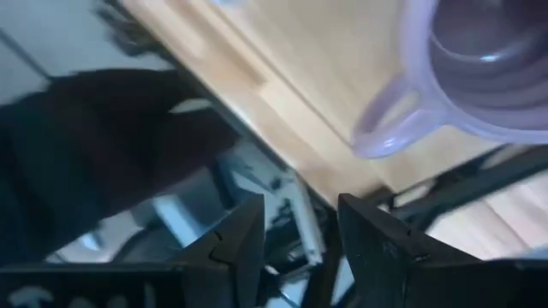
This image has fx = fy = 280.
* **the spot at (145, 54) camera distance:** 41.5 cm
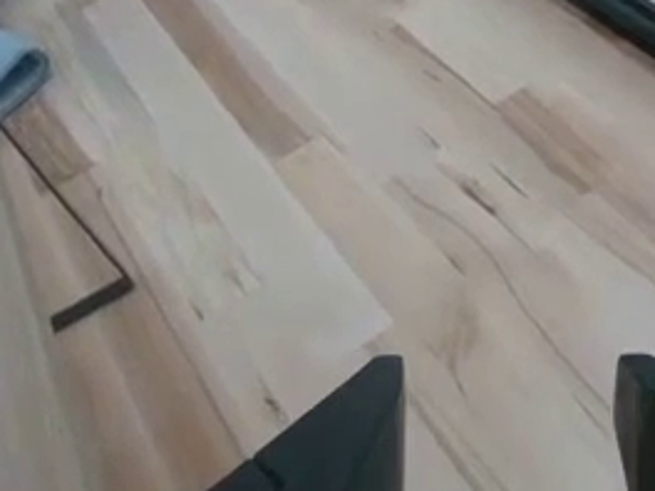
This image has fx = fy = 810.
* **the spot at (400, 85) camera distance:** 52.0 cm
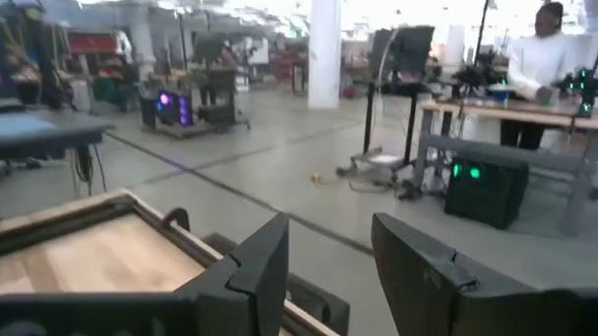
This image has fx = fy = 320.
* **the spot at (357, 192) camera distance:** 311.0 cm
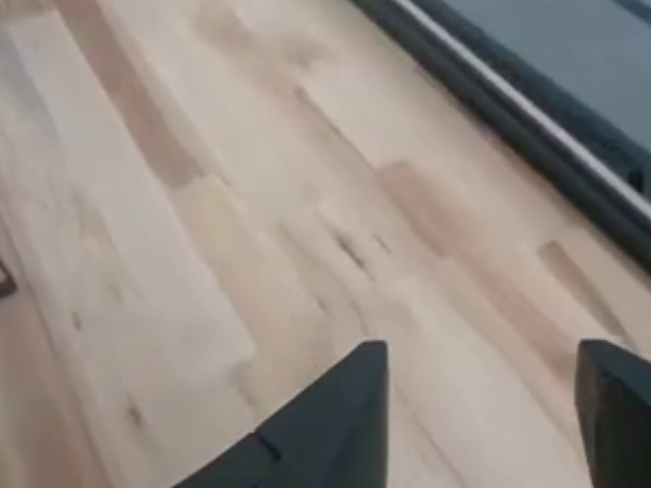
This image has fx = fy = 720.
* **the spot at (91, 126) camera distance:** 55.5 cm
